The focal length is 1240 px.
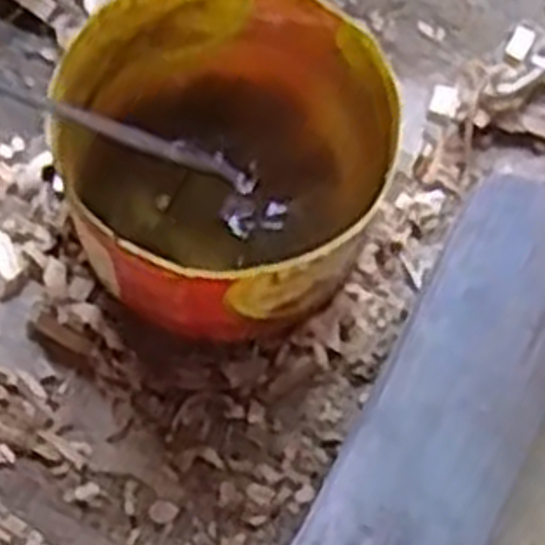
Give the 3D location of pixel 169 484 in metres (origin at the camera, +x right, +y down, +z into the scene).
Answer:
(-0.046, 0.096, 0.554)

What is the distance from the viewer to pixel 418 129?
0.62 metres

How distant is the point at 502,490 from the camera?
0.51 meters

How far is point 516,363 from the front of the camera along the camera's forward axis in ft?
1.67

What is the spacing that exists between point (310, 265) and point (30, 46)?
0.22 meters

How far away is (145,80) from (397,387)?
18.6 centimetres

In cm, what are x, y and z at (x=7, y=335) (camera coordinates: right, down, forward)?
(-12.4, 2.9, 57.4)

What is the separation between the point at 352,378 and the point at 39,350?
0.481ft

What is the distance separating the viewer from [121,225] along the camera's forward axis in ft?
1.90

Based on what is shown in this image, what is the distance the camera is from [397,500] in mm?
485

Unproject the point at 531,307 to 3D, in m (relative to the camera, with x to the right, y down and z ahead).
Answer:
(0.107, 0.015, 0.515)

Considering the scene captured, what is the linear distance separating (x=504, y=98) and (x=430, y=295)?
134 mm

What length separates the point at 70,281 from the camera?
57.9 centimetres

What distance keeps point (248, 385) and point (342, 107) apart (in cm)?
13.3

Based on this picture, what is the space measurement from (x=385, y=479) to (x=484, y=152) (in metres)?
0.20

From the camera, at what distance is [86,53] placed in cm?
54.4

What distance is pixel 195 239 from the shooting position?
57.7 centimetres

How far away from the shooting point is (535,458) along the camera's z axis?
1.855ft

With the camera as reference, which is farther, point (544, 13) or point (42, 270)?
point (544, 13)
